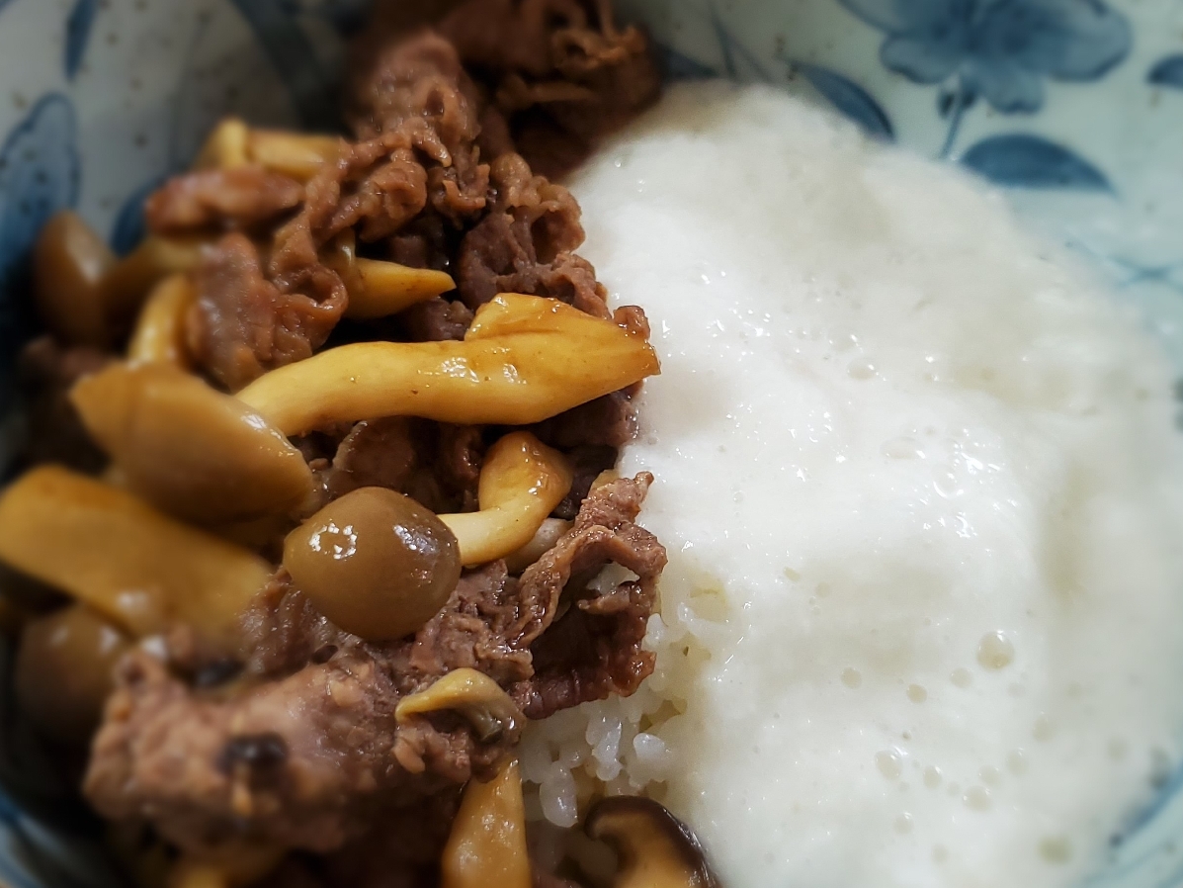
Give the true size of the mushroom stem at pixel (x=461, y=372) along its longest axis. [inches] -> 1.7
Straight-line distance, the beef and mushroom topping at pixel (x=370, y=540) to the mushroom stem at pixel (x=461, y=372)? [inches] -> 1.0
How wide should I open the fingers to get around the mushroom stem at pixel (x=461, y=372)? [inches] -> 0.5
